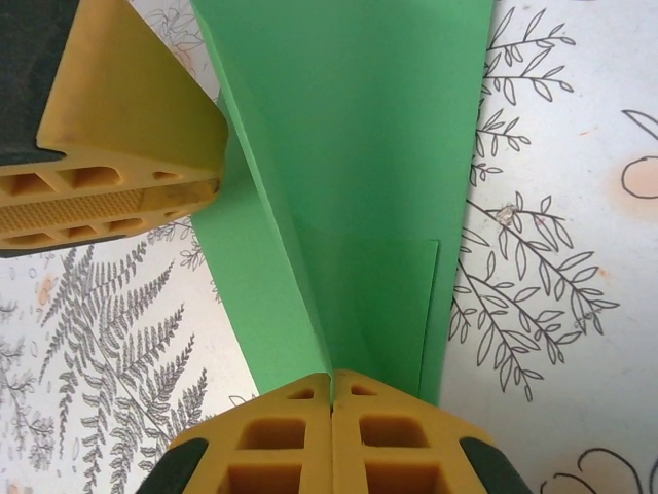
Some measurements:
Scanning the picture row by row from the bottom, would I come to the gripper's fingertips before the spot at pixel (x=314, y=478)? no
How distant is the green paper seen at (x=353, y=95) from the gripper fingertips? ~7.8 cm
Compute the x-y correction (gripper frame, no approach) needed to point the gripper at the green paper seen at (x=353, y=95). 0.6 cm to the right, 6.0 cm up
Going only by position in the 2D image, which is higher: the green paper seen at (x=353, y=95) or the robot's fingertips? the green paper seen at (x=353, y=95)
